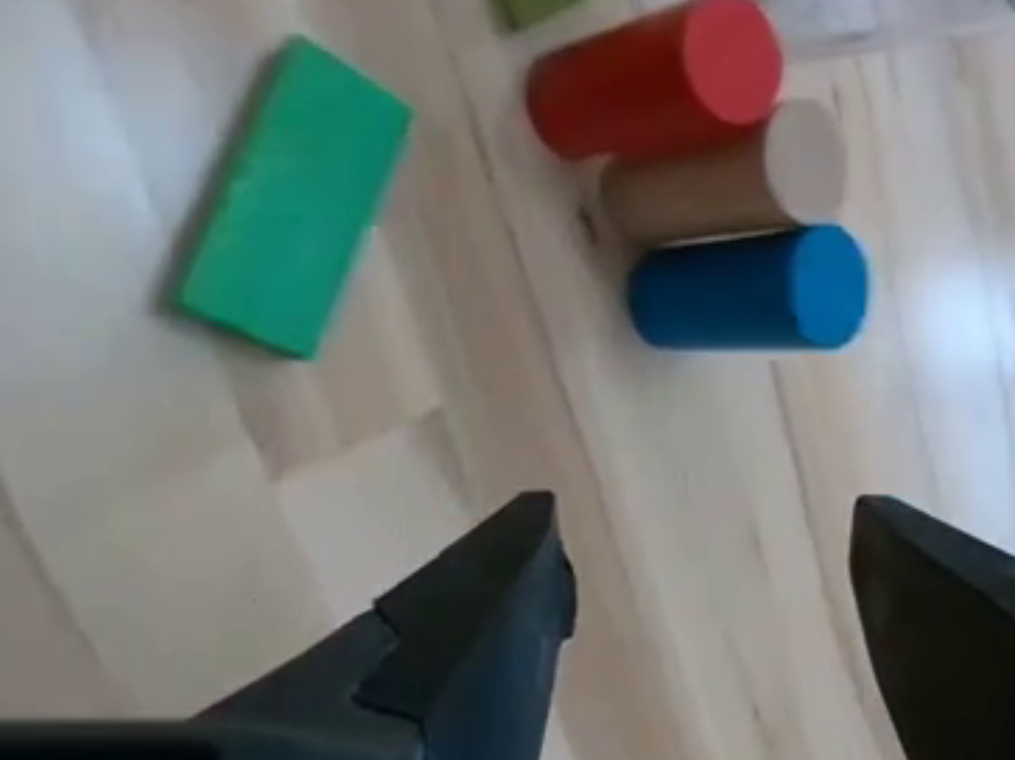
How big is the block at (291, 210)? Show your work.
Real size ≈ 5.9 cm
Opposite edges: (238, 333), (352, 71)
Size in pixels = √((352 − 238)² + (333 − 71)²) = 286 px
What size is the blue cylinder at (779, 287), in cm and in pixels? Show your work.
Real size ≈ 6.5 cm
Opposite edges: (630, 287), (868, 287)
Size in pixels = 868 − 630 = 238 px
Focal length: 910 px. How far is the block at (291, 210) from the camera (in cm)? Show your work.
Distance = focal length × real size / size in pixels = 910 × 5.9 / 286 = 18.8 cm
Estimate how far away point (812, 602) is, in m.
0.31
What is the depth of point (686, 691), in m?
0.28
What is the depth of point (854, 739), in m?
0.33
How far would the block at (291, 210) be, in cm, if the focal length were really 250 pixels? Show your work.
Distance = focal length × real size / size in pixels = 250 × 5.9 / 286 = 5.2 cm
